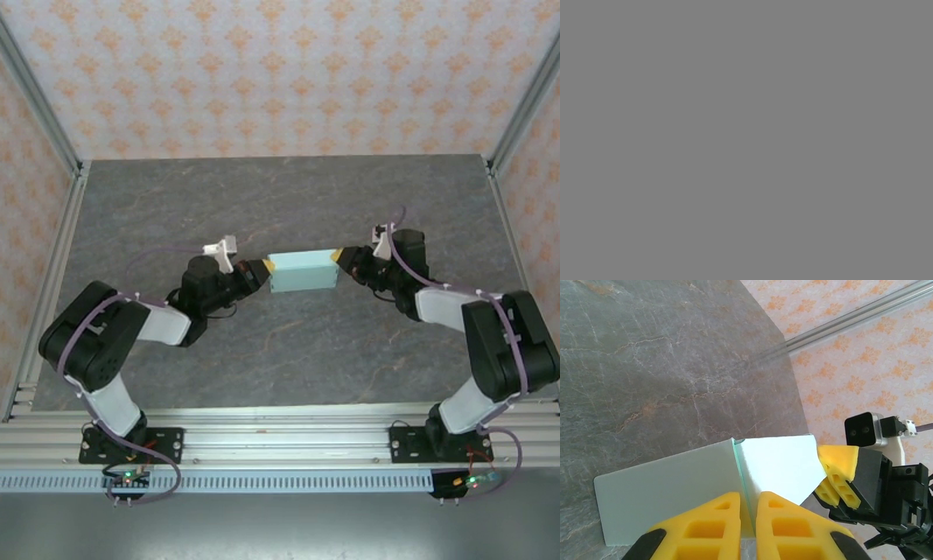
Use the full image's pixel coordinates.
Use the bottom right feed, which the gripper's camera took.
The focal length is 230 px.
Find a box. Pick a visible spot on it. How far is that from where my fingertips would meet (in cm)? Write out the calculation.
Where the fingertips would meet: at (746, 505), depth: about 9.4 cm
Box: at (677, 484), depth: about 11.0 cm
Ahead = object depth - fingertip depth = 11.0 - 9.4 = 1.6 cm
Right of the fingertips: about -3.3 cm
Down from the fingertips: about -0.4 cm
Straight-line distance = sqrt(ahead^2 + right^2 + down^2) = sqrt(1.6^2 + (-3.3)^2 + (-0.4)^2) = 3.7 cm
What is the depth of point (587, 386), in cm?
14.9
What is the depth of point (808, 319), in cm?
68.6
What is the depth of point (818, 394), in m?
0.719
